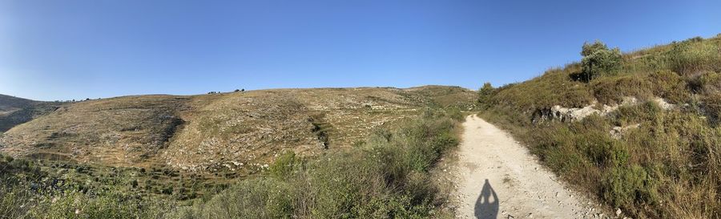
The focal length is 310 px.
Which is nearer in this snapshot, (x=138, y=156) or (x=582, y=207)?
(x=582, y=207)

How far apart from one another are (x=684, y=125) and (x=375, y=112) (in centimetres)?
7045

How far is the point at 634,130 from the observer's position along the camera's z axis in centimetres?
810

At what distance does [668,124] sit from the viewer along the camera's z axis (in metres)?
7.57

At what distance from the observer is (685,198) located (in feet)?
15.5

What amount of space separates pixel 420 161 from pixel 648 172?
5711 millimetres

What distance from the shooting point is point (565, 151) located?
8898 mm

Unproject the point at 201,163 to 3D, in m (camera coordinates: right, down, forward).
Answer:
(-25.01, 8.44, 48.06)

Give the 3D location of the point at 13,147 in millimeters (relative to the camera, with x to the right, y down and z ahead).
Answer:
(-60868, 6599, 53562)

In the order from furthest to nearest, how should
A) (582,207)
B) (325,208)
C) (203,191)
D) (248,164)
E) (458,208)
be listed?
1. (248,164)
2. (203,191)
3. (458,208)
4. (582,207)
5. (325,208)

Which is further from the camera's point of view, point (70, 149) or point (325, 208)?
point (70, 149)

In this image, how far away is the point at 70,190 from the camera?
433cm

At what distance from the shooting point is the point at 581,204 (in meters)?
6.46

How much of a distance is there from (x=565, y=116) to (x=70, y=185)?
52.3 ft

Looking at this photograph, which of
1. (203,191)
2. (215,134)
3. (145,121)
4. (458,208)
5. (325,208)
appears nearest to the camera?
(325,208)

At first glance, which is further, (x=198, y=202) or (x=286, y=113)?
(x=286, y=113)

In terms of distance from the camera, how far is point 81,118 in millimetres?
73688

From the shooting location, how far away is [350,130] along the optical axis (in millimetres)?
60125

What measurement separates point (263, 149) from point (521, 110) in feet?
136

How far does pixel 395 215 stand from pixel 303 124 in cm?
6074

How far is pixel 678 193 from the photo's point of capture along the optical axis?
4.81 m

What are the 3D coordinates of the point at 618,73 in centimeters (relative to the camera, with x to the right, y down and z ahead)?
(1280, -179, 1514)

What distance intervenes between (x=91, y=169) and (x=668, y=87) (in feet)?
199
